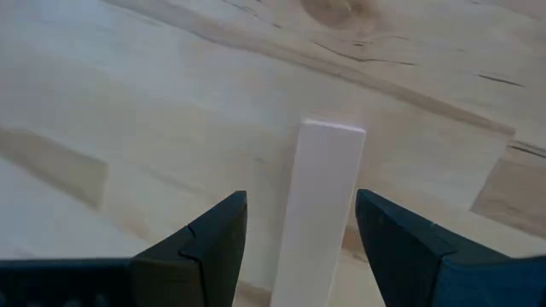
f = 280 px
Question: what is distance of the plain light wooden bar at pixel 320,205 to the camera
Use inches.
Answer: 5.4 in

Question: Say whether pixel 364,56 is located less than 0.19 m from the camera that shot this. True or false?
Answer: true

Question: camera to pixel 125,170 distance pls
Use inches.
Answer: 6.5 in

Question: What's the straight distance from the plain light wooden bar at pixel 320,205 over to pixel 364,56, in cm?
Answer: 7.5 cm

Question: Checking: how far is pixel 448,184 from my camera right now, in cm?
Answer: 13.9 cm

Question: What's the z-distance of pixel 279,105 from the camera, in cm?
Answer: 14.3 cm

